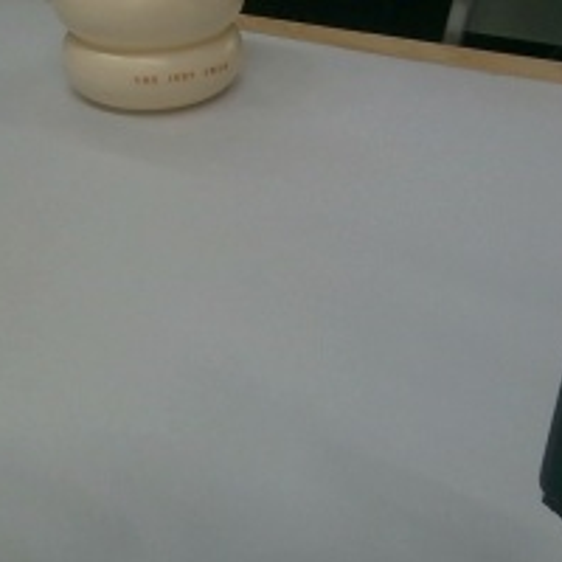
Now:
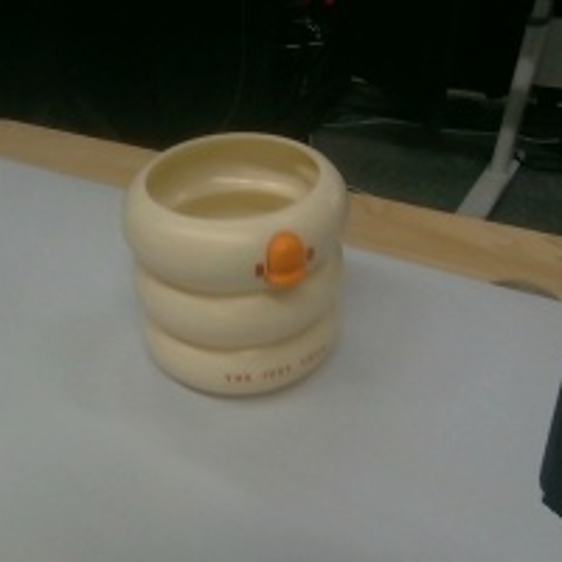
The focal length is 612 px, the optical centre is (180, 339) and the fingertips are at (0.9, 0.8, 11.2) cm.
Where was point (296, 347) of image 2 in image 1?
[200, 54]
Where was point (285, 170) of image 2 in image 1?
out of view
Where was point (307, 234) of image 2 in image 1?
out of view
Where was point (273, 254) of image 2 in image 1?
out of view
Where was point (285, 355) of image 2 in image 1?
[189, 61]
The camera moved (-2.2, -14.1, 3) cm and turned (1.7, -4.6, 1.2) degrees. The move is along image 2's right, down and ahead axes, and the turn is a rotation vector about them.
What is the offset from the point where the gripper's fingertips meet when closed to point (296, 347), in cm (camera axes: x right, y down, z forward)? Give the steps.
In image 1: (200, 54)
Lens distortion: small
With the camera's turn undone = (200, 54) rotated by (-1.7, 4.6, -1.2) degrees = (243, 73)
Shift in y = 73 - 347 = -274 px
Pixels from centre = 73 - 339 = -266 px
Depth = (focal length * move down - pixels from centre * move ahead) / shift = (612 * (-14.1) - (-266) * 3) / (-274) = (-8629.2 - (-798)) / (-274) = -7831.2 / (-274) = 28.6 cm
Right of the camera = (x - centre x) * depth / focal length = (296 - 180) * 28.6 / 612 = 5.4 cm
Down from the camera = (y - centre y) * depth / focal length = (347 - 339) * 28.6 / 612 = 0.4 cm
From the fingertips = (right, down, depth) - fingertips = (5.4, 0.4, 28.6) - (0.9, 0.8, 11.2) = (4.5, -0.4, 17.4) cm
Would closing now pinch that exact spot? no
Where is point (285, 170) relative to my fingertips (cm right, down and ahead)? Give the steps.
In image 1: out of view, so can't triangulate
Estimated depth: about 29.6 cm
Right of the camera = (x - centre x) * depth / focal length = (285 - 180) * 29.6 / 612 = 5.1 cm
Down from the camera = (y - centre y) * depth / focal length = (170 - 339) * 29.6 / 612 = -8.2 cm
From the fingertips = (right, down, depth) - fingertips = (5.1, -8.2, 29.6) - (0.9, 0.8, 11.2) = (4.2, -9.0, 18.4) cm
Would closing now pinch that exact spot? no
